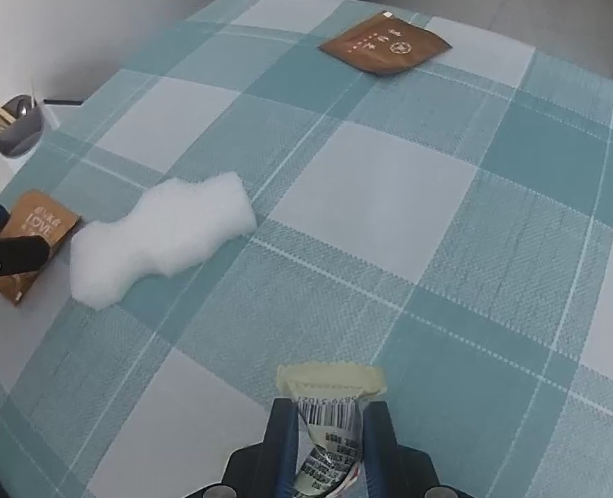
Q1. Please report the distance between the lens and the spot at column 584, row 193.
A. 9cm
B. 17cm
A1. B

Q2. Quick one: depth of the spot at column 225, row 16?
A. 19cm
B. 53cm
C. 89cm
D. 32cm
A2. D

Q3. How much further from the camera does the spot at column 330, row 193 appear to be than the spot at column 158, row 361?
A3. 3cm

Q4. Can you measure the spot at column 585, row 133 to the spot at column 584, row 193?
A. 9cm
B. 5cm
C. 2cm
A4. B

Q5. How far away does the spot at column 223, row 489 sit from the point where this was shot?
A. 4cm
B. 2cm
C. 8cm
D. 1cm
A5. C

